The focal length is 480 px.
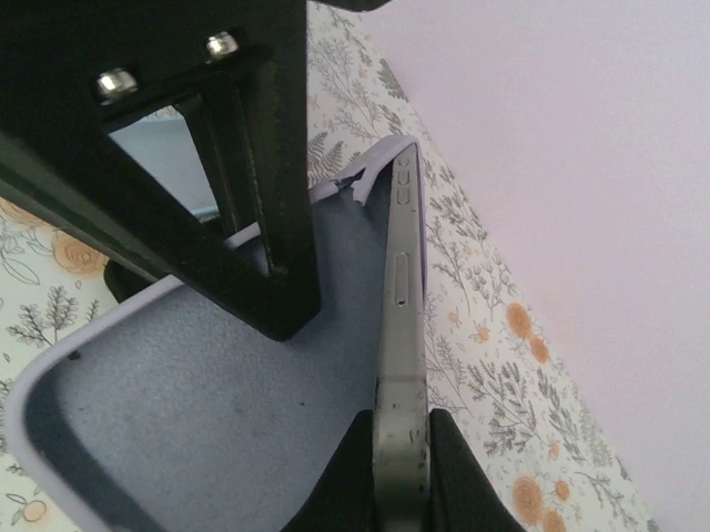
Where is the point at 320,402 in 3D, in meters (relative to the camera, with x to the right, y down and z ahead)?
(-0.009, 0.035, 0.121)

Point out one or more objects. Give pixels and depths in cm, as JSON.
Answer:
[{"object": "phone", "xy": [402, 300], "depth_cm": 10.2}]

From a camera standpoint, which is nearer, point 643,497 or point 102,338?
point 102,338

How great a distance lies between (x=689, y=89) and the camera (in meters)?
0.362

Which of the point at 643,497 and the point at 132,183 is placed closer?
the point at 132,183

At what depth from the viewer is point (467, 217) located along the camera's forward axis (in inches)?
20.83

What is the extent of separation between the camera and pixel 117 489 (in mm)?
93

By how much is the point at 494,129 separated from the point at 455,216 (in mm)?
101

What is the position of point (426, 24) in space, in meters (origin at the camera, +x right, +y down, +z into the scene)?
(0.078, -0.260, 0.509)

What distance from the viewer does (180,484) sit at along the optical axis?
9.9cm

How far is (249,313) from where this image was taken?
0.353 ft

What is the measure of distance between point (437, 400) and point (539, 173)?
25.2 centimetres

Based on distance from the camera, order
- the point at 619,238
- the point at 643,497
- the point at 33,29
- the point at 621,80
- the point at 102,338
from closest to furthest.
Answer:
the point at 33,29
the point at 102,338
the point at 621,80
the point at 619,238
the point at 643,497

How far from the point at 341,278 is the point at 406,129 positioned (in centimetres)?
43.5

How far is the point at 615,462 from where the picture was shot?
1.669 feet

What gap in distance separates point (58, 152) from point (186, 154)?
30.3 centimetres

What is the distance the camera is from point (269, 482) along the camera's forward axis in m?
0.107

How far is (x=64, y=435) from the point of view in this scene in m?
0.089
